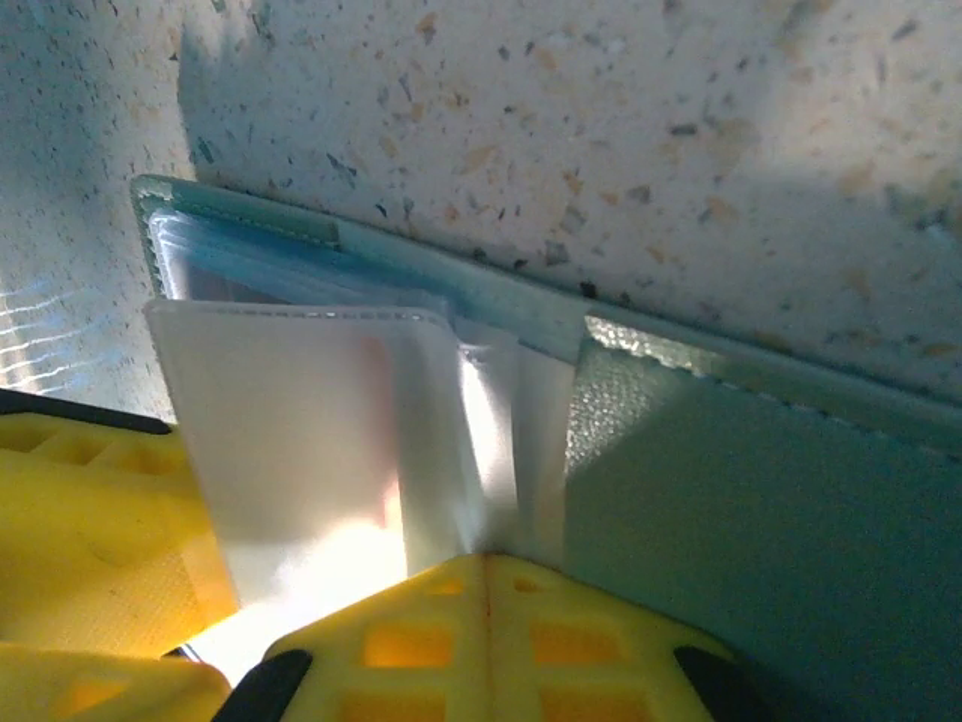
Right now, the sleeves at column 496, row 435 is 3.0 cm from the gripper tips.
